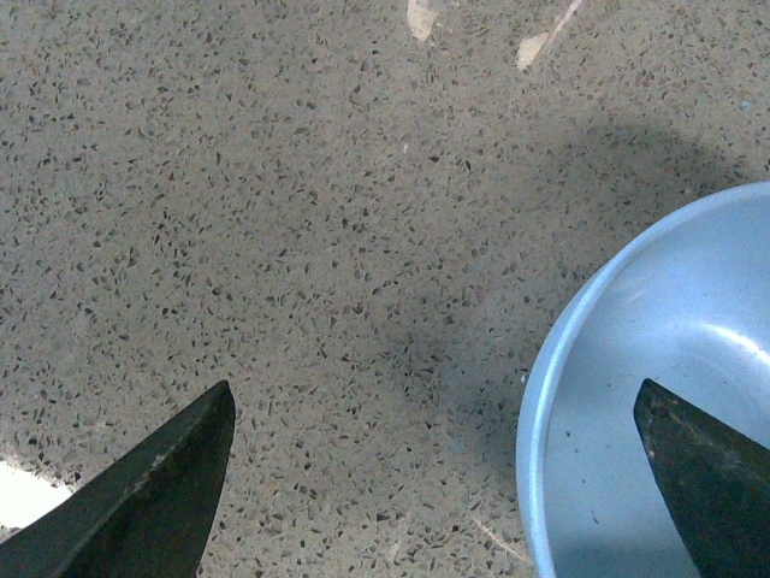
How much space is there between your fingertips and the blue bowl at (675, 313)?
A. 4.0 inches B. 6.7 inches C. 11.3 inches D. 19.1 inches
A. 4.0 inches
